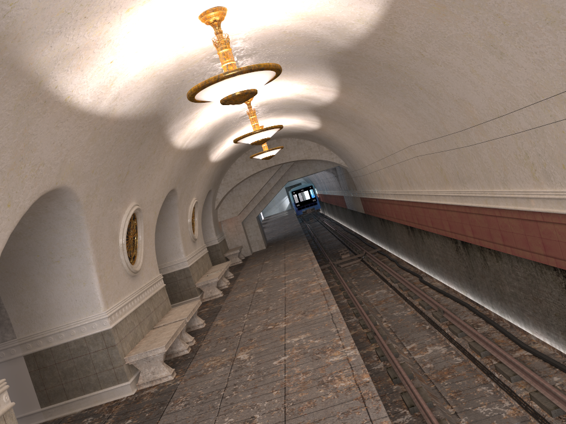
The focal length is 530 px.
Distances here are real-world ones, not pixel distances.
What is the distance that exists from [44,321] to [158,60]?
401 centimetres

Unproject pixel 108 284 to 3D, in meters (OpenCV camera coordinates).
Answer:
(-2.53, 1.06, 7.74)

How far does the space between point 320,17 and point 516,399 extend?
16.4 feet

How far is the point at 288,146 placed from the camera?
64.9ft

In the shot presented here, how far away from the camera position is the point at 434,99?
7233mm

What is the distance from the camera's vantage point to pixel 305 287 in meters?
11.2

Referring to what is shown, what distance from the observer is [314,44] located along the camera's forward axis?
7096 millimetres

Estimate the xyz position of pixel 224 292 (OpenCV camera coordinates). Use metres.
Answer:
(-1.56, 2.12, 14.08)

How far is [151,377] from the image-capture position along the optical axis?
24.8ft

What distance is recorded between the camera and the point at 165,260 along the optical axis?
43.9 feet

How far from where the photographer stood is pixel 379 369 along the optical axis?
830 cm

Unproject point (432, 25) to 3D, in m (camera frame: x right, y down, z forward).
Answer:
(1.48, -1.85, 5.29)

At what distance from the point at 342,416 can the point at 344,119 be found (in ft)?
28.5

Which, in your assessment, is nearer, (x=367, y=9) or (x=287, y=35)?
(x=367, y=9)

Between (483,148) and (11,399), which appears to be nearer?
(483,148)

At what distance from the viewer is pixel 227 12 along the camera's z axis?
217 inches

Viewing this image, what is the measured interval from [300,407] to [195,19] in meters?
4.02

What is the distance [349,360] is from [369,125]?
21.5 ft

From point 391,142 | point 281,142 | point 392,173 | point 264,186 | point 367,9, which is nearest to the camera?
point 367,9

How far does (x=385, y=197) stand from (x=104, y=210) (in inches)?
374

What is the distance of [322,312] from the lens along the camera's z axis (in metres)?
8.67

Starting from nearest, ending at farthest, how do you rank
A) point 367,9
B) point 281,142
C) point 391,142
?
point 367,9 < point 391,142 < point 281,142

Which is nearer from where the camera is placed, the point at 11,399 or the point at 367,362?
the point at 11,399
